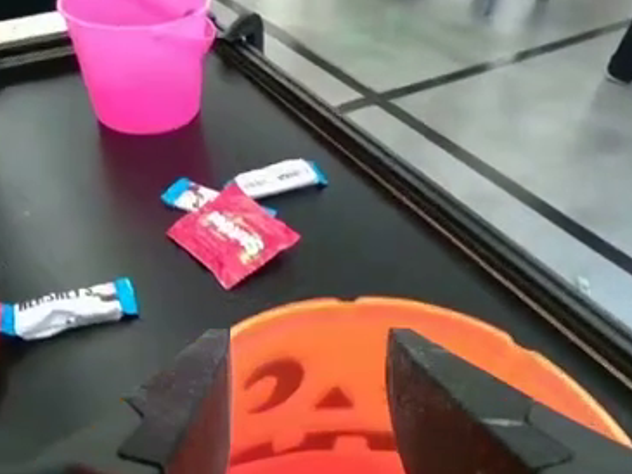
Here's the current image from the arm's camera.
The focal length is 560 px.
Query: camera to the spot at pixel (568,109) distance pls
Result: 257.9 cm
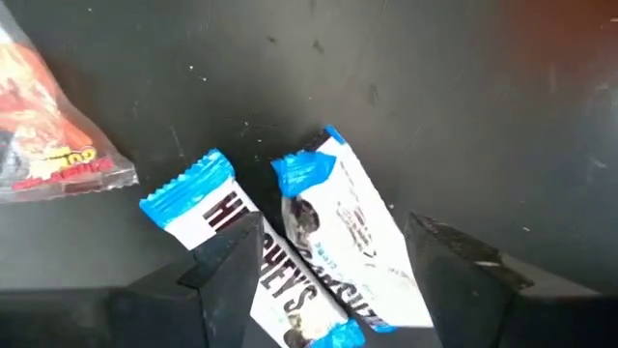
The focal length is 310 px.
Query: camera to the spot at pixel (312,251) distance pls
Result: 11.1 cm
